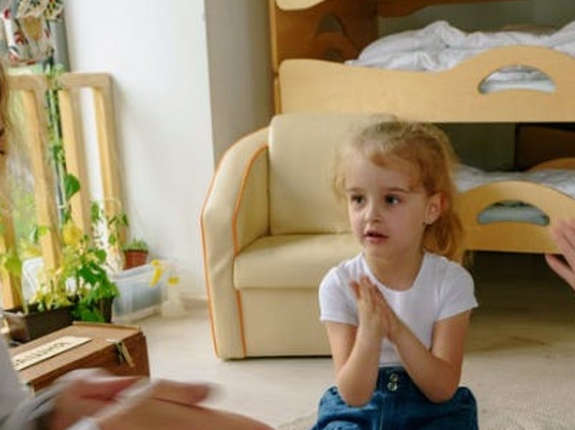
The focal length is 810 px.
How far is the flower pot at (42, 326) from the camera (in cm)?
223.4
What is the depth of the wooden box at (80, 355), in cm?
180.4
